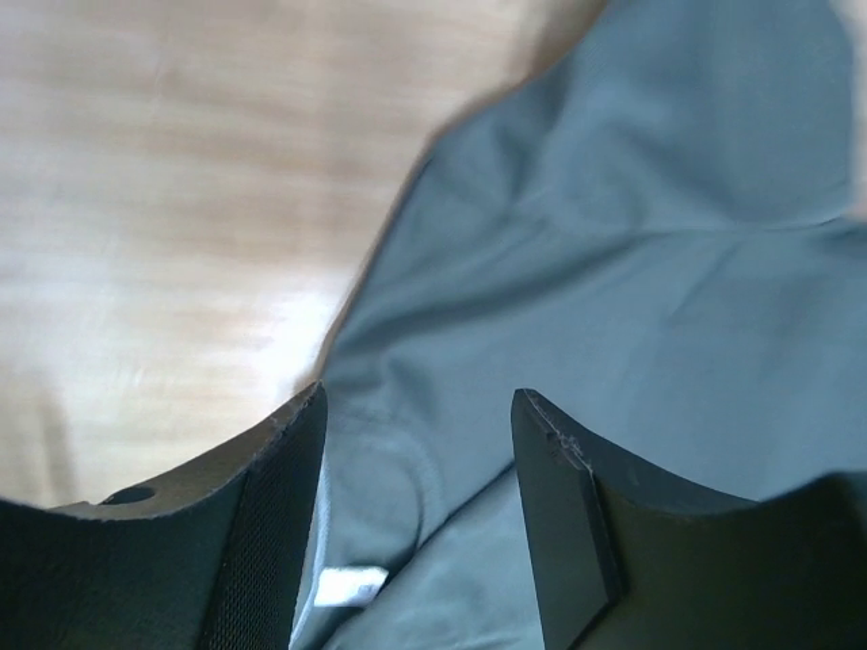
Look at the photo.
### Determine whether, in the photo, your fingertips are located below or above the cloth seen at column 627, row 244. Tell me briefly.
The fingertips appear below the cloth seen at column 627, row 244 in the photo.

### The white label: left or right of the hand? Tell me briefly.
My answer: left.

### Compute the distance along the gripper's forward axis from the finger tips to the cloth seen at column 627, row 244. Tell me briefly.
9.2 cm forward.

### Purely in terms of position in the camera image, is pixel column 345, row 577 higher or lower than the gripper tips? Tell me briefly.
In the camera image, pixel column 345, row 577 appears lower than the gripper tips.

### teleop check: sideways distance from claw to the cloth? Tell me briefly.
Estimate: 8.7 cm right.

